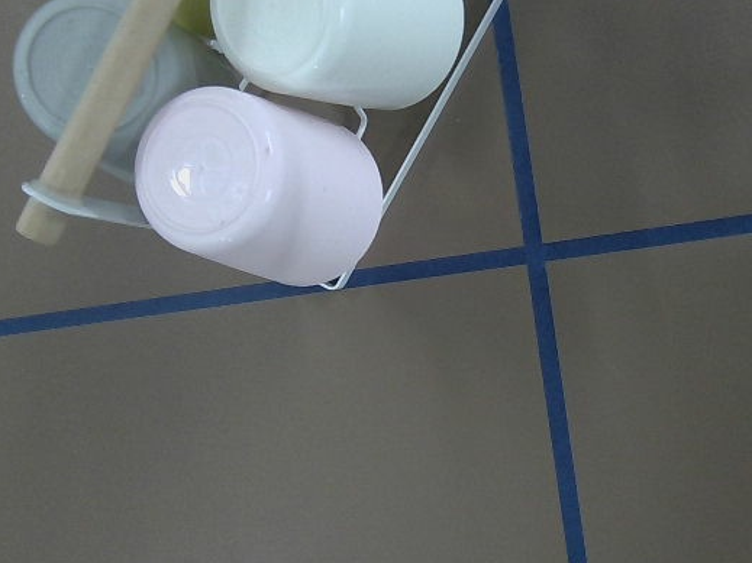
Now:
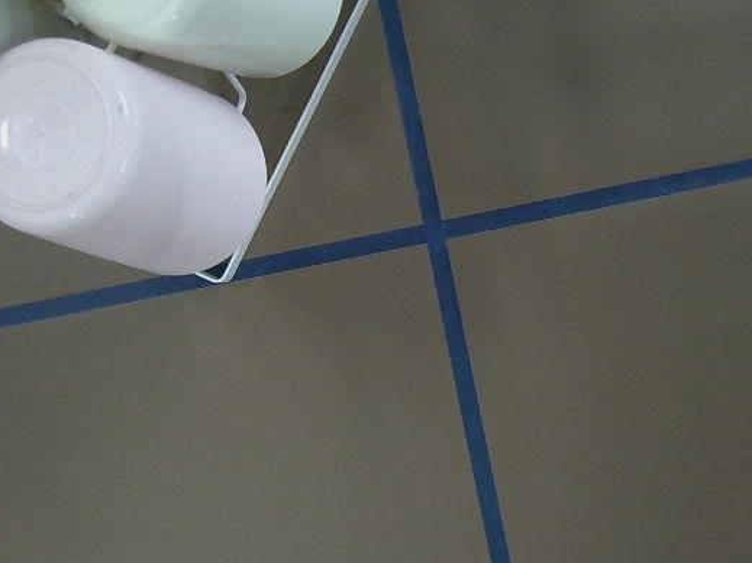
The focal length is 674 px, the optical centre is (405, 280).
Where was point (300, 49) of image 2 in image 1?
[420, 86]
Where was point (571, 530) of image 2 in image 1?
[652, 551]
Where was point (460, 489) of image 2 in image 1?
[544, 501]
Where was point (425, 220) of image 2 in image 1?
[526, 242]
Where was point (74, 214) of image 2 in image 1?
[224, 238]
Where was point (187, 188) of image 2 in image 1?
[316, 216]
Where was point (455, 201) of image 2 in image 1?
[557, 226]
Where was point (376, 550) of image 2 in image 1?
[460, 549]
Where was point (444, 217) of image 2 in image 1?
[545, 241]
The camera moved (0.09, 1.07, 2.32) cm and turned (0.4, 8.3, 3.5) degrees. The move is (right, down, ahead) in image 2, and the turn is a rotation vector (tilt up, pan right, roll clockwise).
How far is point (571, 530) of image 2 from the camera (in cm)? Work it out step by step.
Same point in image 1: (652, 551)
Lens distortion: small
With the camera's turn undone = (652, 551) rotated by (-0.4, -8.3, -3.5) degrees = (562, 533)
Shift in x = 562 - 571 = -9 px, too small to triangulate
Depth by eye ~ 34.9 cm
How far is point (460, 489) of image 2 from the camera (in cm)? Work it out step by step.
Same point in image 1: (544, 501)
Lens distortion: small
With the camera's turn undone = (544, 501) rotated by (-0.4, -8.3, -3.5) degrees = (458, 496)
Shift in y = 496 - 489 = 7 px, too small to triangulate
Depth by eye ~ 34.9 cm
